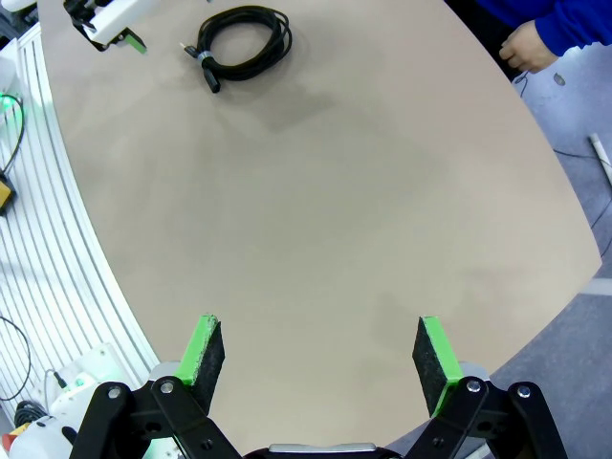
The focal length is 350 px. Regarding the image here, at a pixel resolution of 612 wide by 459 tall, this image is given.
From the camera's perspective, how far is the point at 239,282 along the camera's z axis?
38.4cm

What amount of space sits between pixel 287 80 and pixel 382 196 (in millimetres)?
187

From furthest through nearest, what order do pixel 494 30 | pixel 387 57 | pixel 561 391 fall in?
pixel 561 391, pixel 494 30, pixel 387 57

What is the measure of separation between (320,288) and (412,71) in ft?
1.00

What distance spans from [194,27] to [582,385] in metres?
2.05

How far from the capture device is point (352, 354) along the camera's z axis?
380 millimetres

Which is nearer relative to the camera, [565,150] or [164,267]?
[164,267]

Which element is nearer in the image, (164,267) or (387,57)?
(164,267)

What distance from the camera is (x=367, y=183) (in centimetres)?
39.6

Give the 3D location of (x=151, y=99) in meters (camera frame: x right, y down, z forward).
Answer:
(-0.206, -0.182, 0.400)

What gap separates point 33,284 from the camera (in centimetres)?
52.2

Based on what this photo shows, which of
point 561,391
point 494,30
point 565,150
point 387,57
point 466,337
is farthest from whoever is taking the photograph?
point 565,150

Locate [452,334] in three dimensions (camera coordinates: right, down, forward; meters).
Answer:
(0.176, 0.117, 0.383)

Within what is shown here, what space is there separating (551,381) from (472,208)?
56.81 inches

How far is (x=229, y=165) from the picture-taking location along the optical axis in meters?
0.40

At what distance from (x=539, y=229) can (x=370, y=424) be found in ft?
1.10

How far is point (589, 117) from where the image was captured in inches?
53.40

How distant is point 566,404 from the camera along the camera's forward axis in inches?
48.21

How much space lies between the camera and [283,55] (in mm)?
394

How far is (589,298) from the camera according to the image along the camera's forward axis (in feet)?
4.18

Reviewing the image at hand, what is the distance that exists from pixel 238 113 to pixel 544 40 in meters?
0.52

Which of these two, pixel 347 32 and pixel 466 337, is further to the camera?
pixel 347 32

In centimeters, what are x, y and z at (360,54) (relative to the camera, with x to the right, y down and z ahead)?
(6.9, -24.0, 40.9)
